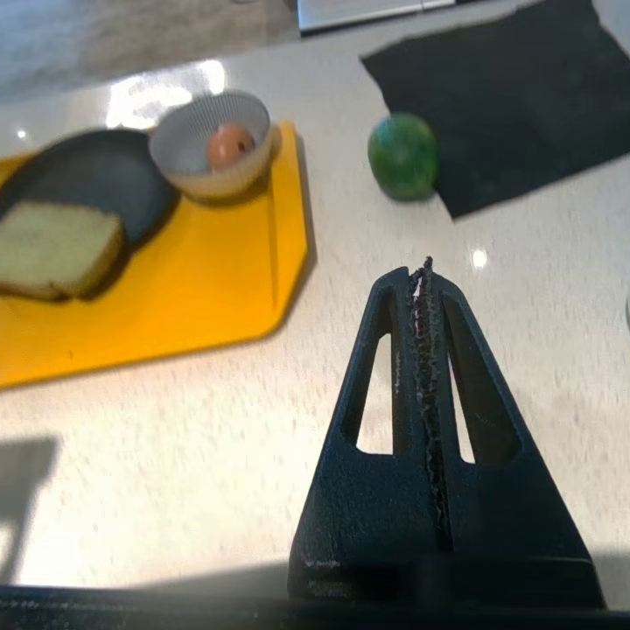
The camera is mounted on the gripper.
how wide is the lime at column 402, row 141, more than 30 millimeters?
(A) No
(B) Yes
(B) Yes
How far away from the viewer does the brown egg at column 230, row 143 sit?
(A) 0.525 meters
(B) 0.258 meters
(A) 0.525 meters
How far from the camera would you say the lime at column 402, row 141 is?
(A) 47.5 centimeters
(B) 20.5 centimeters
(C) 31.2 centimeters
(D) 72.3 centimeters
(A) 47.5 centimeters
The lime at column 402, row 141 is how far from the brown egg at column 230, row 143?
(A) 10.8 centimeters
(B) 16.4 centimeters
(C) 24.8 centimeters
(B) 16.4 centimeters
